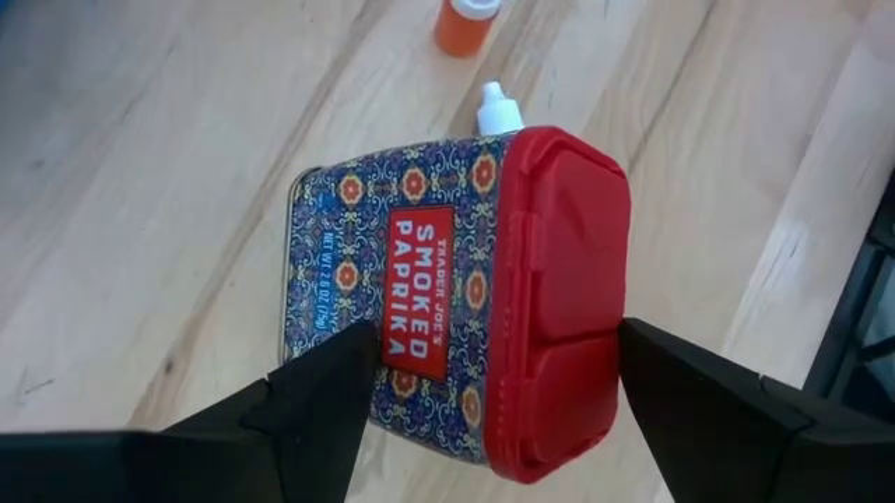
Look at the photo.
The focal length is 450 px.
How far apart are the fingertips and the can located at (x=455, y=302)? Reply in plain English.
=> 2.3 centimetres, roughly.
